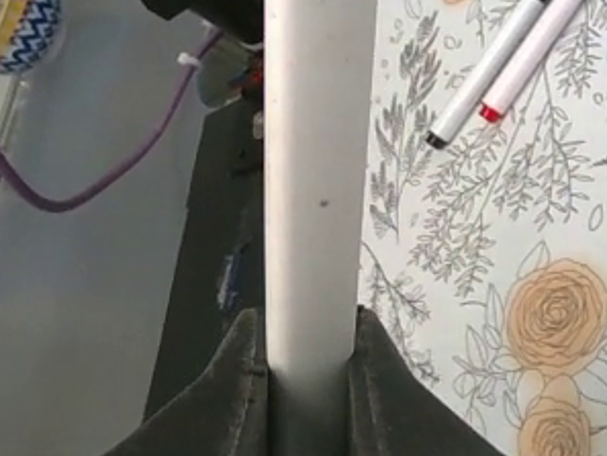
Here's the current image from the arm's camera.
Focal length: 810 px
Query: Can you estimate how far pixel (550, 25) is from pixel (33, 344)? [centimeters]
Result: Approximately 44.4 cm.
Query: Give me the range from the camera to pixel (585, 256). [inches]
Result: Depth: 10.4 in.
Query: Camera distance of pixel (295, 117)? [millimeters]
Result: It's roughly 97 mm from the lens.
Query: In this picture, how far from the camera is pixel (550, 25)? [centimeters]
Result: Roughly 30.3 cm.
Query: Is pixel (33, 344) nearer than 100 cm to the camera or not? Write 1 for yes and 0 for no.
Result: 1
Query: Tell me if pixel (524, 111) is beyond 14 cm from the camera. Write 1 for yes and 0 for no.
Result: 1
